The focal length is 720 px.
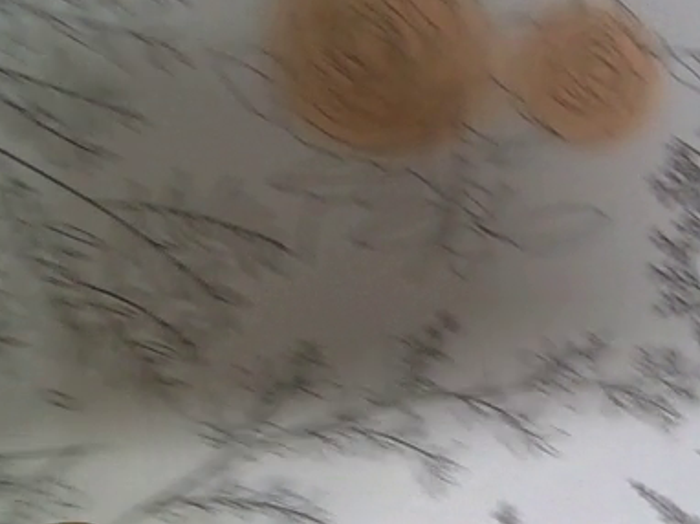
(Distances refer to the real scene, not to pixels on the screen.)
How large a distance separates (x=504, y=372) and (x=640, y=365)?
2.9cm

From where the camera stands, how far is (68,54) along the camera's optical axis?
0.130 metres

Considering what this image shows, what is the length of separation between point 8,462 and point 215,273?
48 mm

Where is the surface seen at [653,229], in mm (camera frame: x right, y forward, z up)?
(61, 138, 7)

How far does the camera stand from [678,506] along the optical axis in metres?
0.140

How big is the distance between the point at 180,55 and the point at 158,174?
0.021m

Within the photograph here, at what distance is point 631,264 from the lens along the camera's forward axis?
0.138m

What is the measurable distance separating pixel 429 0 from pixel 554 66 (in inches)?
1.06

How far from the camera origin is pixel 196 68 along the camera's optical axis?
132 mm

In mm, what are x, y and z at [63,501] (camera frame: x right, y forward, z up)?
(-50, 132, -42)

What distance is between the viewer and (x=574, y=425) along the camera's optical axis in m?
0.138

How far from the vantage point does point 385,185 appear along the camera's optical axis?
13.4cm

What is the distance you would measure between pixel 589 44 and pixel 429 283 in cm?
5.6

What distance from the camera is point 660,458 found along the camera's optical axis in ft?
0.458

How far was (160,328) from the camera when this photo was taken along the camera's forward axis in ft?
0.433

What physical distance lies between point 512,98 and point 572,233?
2.9 cm

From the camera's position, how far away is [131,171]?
13.1 cm

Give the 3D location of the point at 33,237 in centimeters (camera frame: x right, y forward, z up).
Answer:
(-5.4, 13.0, 0.4)
